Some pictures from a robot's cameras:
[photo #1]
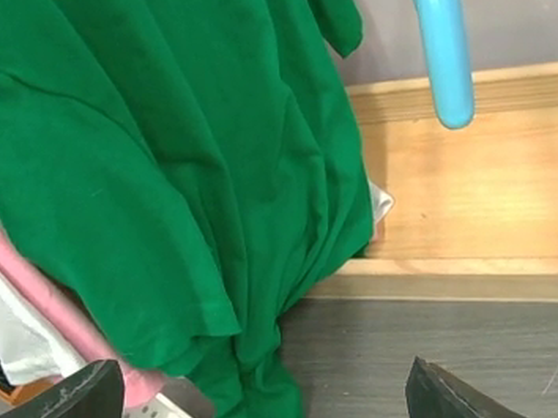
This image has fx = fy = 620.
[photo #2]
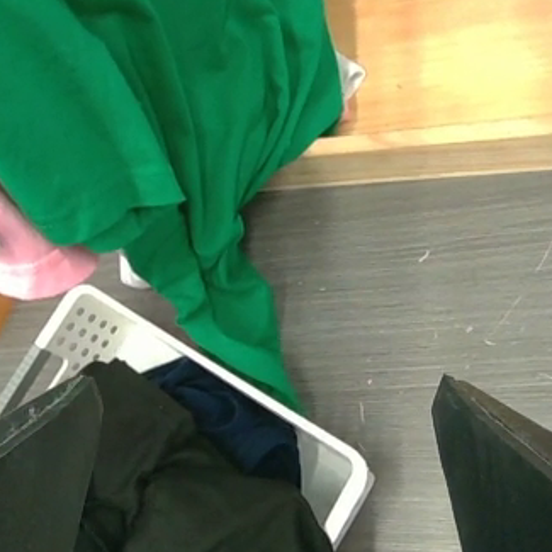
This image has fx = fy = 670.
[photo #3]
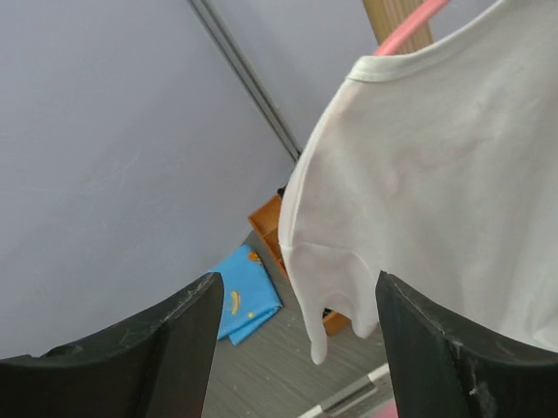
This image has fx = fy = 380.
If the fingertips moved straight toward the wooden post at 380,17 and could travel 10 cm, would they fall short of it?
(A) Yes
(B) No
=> (A)
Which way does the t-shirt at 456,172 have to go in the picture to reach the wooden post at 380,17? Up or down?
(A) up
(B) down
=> (A)
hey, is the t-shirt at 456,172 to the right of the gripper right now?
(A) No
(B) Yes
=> (B)
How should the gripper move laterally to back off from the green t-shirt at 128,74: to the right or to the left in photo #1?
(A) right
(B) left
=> (A)
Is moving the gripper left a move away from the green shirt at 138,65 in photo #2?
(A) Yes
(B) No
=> (B)
